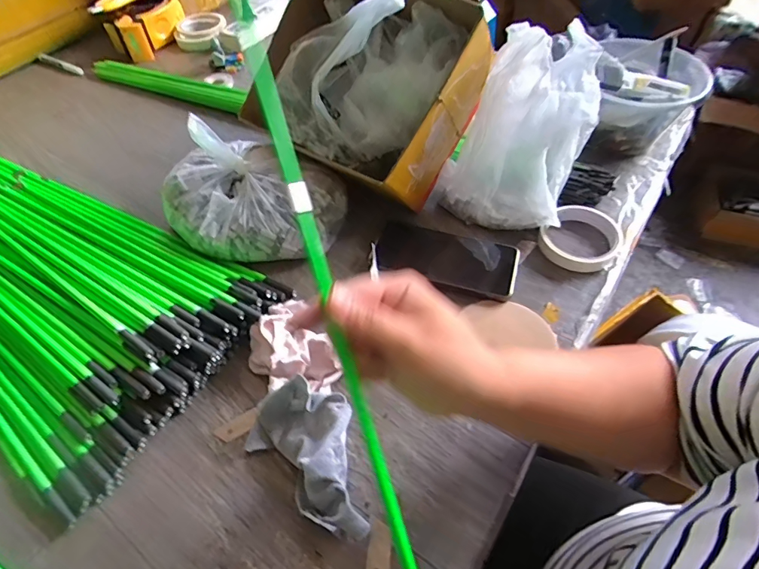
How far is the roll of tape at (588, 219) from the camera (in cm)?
50.2
